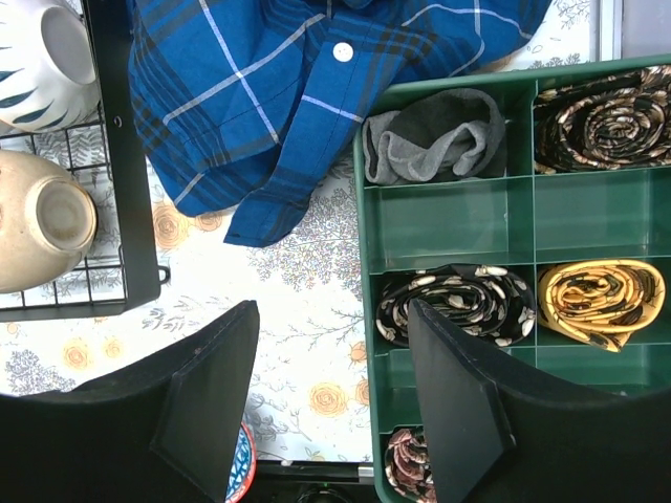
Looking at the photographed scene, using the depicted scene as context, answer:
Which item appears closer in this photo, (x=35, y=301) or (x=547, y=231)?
(x=547, y=231)

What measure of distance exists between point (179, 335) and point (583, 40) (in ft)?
1.42

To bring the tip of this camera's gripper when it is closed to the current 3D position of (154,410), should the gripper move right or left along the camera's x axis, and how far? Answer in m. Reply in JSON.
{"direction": "left", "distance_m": 0.028}

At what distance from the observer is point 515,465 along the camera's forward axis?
2.42 inches

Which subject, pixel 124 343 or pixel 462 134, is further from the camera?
pixel 124 343

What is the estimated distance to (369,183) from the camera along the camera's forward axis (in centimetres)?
28.5

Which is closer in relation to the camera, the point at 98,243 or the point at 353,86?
the point at 353,86

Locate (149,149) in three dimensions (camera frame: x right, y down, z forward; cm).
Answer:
(-14.0, -8.0, 30.8)

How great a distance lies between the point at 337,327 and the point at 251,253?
0.341 ft

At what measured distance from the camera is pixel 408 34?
254 mm

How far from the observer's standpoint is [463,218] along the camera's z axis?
345mm

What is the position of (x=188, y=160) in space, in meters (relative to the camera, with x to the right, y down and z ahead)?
(-0.115, -0.074, 0.320)

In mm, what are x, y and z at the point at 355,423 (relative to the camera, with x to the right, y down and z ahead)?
(19, 157, 385)

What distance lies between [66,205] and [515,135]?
350mm

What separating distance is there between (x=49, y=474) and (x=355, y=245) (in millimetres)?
322

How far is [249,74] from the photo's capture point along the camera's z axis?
233mm

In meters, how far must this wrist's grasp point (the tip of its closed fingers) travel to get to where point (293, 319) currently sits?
0.24

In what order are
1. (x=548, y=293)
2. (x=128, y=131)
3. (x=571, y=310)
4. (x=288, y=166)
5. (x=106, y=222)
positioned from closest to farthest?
(x=288, y=166), (x=548, y=293), (x=571, y=310), (x=128, y=131), (x=106, y=222)

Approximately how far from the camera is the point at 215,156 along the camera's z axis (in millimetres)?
289

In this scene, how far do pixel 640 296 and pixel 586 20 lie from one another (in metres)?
0.21

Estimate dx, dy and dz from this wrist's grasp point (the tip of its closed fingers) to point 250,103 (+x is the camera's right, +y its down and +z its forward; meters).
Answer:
(-0.049, -0.109, 0.093)

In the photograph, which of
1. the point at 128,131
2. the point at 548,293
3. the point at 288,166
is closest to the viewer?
the point at 288,166

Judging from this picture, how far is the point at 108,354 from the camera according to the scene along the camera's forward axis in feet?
1.35

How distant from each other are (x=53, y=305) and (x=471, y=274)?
1.242 feet

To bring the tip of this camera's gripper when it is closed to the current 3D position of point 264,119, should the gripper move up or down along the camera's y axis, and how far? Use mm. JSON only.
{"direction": "up", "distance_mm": 101}

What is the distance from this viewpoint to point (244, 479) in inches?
13.71

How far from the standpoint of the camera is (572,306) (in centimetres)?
30.1
